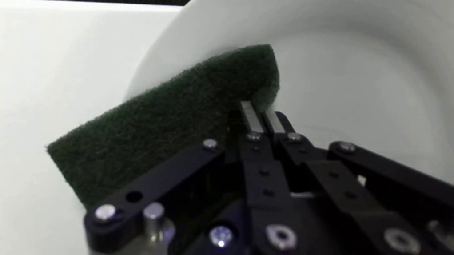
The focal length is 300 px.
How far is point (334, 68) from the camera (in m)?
0.18
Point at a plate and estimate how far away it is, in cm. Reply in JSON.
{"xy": [360, 14], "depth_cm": 17.2}
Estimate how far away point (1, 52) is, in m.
0.17
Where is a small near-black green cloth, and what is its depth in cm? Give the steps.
Pixel: (108, 152)
Endpoints: (65, 177), (277, 67)
Size in the image = sqrt((277 - 65)**2 + (177 - 67)**2) = 239 px
Real size ~ 13.1 cm
Distance = focal length * real size / size in the image = 300 * 13.1 / 239 = 16.4 cm
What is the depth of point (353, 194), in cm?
8.7
